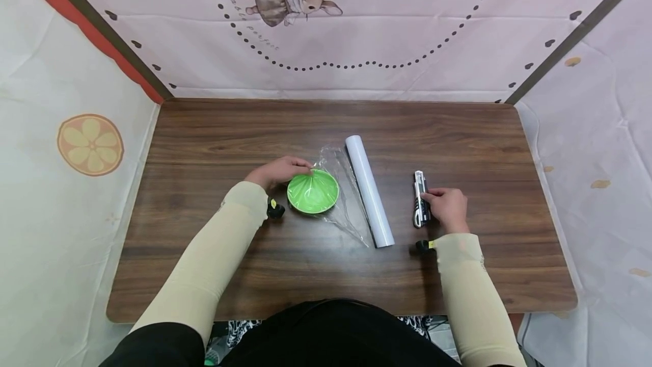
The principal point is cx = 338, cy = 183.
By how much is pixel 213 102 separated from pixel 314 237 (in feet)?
1.624

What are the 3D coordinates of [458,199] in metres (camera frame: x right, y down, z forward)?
(0.246, 0.036, 0.510)

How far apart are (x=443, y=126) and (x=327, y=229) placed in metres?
0.441

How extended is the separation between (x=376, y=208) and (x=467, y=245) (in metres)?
0.197

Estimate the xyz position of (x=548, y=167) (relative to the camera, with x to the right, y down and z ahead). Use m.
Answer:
(0.510, -0.043, 0.604)

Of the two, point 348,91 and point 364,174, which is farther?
point 348,91

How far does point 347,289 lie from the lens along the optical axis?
0.525 m

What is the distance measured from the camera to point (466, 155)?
0.649 m

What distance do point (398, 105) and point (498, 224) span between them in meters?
0.425

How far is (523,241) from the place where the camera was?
58.1cm

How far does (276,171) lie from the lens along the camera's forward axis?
493 millimetres

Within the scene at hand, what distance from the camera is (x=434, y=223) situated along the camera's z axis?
1.905 ft

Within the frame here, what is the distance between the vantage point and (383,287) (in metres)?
0.529

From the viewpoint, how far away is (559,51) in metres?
0.554

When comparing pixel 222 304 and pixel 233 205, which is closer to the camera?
pixel 233 205

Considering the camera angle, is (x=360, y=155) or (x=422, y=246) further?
(x=360, y=155)

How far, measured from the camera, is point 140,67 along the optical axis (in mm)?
575

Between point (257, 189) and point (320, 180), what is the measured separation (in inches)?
5.89

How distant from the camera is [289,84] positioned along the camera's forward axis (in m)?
0.636

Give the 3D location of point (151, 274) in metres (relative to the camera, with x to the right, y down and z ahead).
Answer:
(-0.397, 0.214, 0.525)

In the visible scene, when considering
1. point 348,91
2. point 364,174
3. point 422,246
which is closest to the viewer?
point 422,246

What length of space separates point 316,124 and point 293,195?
0.242m

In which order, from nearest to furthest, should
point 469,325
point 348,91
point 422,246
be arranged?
point 469,325 → point 422,246 → point 348,91
